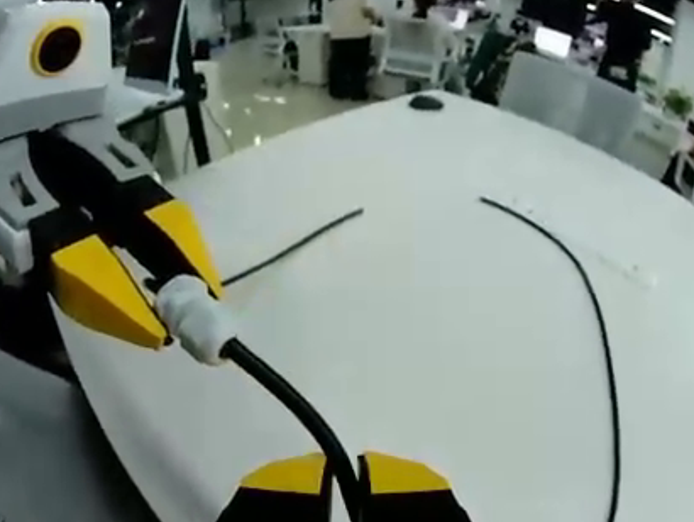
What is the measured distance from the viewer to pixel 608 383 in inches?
11.05

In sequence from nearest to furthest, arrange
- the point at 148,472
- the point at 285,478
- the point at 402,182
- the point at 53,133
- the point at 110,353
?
the point at 285,478 < the point at 53,133 < the point at 148,472 < the point at 110,353 < the point at 402,182

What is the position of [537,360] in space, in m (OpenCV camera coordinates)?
(0.189, 0.095, 0.309)

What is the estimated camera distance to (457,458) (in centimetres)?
23.8

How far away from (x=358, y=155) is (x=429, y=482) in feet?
2.03

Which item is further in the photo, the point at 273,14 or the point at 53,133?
the point at 273,14

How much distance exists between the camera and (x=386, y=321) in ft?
1.13

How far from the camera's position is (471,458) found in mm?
238

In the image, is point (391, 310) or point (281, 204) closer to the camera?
point (391, 310)

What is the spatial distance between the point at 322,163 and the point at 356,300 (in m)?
0.33

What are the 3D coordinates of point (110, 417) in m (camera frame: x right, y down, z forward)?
(-0.208, 0.136, 0.244)

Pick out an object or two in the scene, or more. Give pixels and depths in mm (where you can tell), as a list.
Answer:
- cable [285,397]
- gland [193,312]: 107 mm

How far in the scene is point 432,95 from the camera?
3.462ft

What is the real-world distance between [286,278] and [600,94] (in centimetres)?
107.9

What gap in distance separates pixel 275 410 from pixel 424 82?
3011mm

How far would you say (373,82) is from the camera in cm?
329.3

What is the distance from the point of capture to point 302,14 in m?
4.63

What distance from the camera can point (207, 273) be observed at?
12.6 centimetres
